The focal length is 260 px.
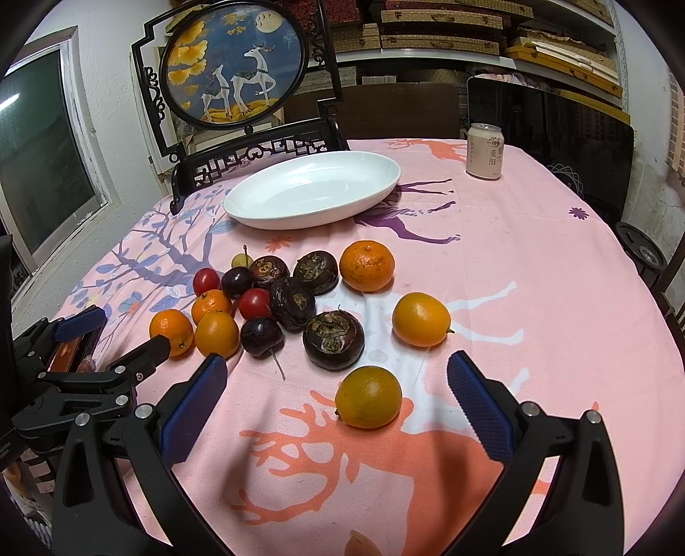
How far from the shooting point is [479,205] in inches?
11.87

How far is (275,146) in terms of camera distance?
19.48 inches

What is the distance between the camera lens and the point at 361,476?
0.375 feet

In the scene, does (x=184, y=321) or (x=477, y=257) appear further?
(x=477, y=257)

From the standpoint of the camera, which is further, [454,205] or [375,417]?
[454,205]

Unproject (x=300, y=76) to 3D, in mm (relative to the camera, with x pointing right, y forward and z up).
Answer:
(-77, 407, 404)

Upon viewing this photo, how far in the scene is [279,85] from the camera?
41.2 centimetres

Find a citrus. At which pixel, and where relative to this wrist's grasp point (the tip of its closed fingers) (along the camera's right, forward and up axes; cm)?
(368, 397), offset (1.4, -0.4, -2.4)

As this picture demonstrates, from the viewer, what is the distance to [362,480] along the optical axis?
0.112 m

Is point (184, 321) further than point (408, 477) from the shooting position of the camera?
Yes

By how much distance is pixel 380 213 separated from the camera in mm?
314

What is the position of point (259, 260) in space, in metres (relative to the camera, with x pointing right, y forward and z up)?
(-0.075, 0.242, 0.018)

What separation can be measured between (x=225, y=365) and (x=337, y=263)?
0.531ft

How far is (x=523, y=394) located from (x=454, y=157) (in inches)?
18.64

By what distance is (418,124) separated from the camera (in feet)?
3.214

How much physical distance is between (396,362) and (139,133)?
1.584 meters

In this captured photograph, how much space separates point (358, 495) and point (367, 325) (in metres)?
0.122

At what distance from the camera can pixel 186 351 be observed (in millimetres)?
196
